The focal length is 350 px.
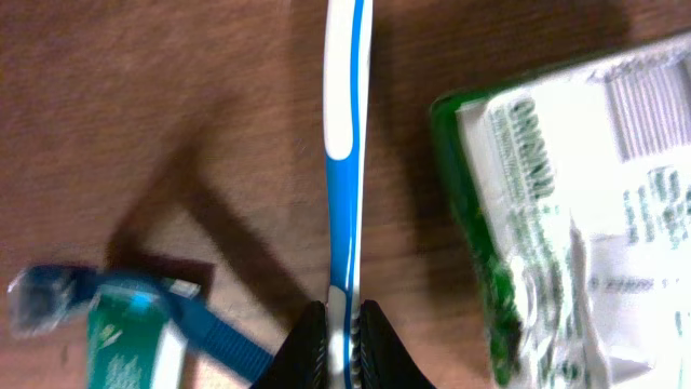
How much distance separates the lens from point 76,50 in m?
0.094

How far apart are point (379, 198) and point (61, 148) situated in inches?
3.68

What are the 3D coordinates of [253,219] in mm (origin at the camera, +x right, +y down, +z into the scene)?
(-27, 7, 100)

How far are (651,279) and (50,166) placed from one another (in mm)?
150

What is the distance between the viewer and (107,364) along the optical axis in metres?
0.101

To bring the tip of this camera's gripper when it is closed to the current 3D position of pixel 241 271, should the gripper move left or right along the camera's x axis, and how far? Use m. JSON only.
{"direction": "left", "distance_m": 0.030}

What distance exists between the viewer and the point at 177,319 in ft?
0.317

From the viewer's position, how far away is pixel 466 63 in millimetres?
86

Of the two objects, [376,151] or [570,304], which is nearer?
[570,304]

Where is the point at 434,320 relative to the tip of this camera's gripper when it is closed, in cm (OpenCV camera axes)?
(2.6, 0.3, 0.6)

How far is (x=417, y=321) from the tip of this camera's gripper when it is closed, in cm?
2.3

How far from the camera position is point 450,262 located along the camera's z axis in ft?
0.318

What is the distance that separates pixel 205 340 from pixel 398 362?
5.8 centimetres

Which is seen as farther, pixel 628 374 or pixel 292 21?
pixel 292 21

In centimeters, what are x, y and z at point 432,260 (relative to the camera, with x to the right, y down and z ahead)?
(2.4, 1.8, 9.7)

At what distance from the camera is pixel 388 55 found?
0.087 m

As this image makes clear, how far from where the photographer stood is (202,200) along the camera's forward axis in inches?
3.94

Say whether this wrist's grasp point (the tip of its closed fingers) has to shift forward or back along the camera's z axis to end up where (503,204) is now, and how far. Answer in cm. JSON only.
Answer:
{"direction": "back", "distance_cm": 3.2}

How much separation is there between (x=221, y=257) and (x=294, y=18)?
0.226 feet

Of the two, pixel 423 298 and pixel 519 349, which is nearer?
pixel 519 349

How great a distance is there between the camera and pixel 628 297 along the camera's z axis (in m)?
0.063

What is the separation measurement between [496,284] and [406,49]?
5.9cm

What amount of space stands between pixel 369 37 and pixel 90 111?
0.080 m

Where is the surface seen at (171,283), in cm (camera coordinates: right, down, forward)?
(-5.2, 2.6, 10.2)

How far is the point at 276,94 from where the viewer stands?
9.2 centimetres
